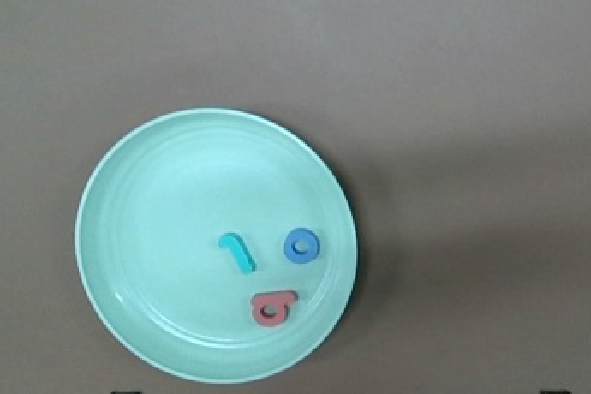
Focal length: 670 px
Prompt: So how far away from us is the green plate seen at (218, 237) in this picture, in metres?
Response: It's about 0.482 m away.

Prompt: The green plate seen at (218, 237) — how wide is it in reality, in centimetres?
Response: Just about 19.7 cm.

